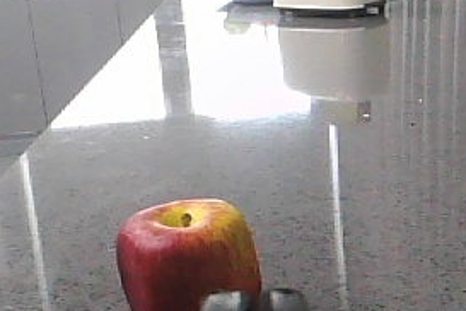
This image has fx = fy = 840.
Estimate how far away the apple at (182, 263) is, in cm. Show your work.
Physical span ≈ 7.1 cm
Edge pixels: (127, 300), (247, 221)
Apparent span = √((247 - 127)² + (300 - 221)²) = 144 px
Depth = focal length × physical span / apparent span = 840 × 7.1 / 144 = 41.4 cm
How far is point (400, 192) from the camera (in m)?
0.607
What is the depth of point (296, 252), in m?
0.520
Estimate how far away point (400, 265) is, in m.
0.486
